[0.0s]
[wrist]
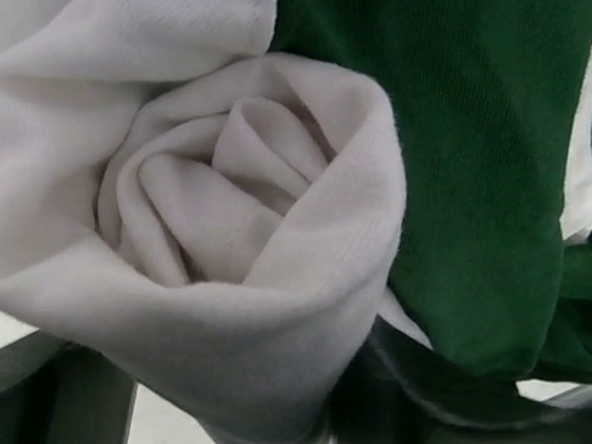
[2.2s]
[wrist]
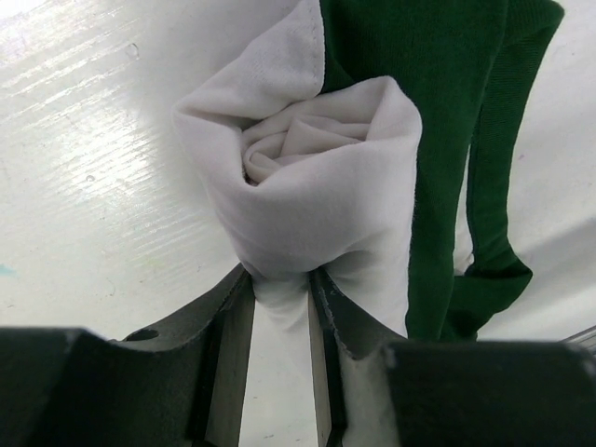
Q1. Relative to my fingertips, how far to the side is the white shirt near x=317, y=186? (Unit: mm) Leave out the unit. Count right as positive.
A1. +12

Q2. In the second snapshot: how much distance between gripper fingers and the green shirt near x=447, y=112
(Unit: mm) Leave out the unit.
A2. 91

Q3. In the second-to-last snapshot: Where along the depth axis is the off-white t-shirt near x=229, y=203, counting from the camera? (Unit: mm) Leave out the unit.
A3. 101

